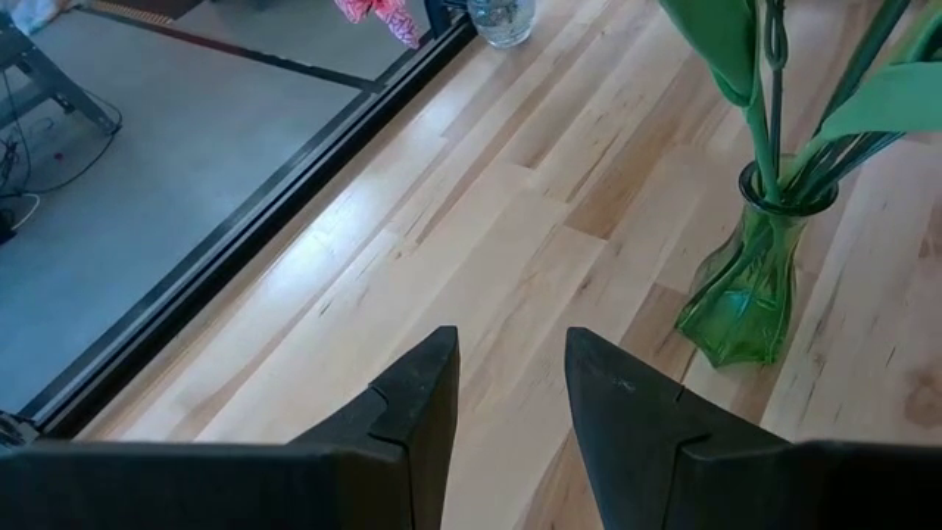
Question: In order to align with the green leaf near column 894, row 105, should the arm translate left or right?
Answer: right

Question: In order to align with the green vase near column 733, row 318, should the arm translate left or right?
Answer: right

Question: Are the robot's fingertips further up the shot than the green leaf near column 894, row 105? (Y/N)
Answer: N

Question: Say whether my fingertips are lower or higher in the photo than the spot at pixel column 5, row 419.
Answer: higher

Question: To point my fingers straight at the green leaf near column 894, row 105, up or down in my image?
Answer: up

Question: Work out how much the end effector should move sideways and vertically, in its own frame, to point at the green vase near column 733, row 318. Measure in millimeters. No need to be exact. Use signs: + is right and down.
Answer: [135, 62]

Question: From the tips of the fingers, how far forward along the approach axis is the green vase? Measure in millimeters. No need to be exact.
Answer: 145

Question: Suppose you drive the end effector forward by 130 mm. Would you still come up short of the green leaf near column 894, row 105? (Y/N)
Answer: N

